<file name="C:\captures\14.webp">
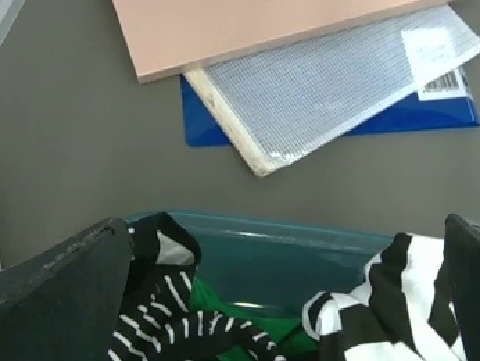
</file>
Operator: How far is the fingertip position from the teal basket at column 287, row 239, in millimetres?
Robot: 166
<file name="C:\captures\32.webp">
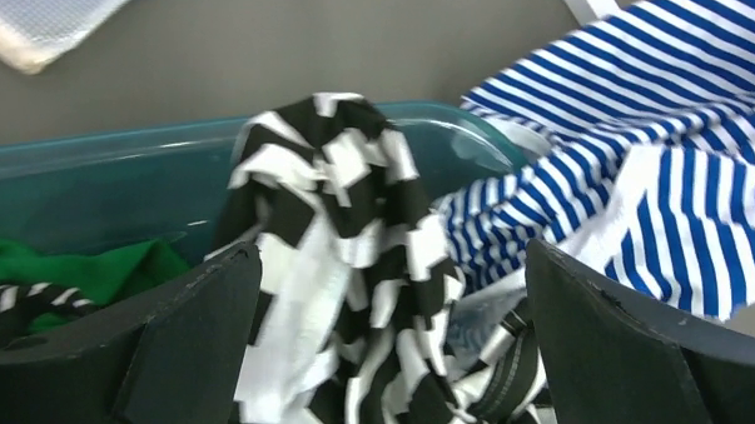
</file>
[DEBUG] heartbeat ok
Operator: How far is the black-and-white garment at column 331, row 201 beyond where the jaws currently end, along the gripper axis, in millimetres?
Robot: 41
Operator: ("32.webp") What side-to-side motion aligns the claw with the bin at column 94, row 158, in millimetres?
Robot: left: 120
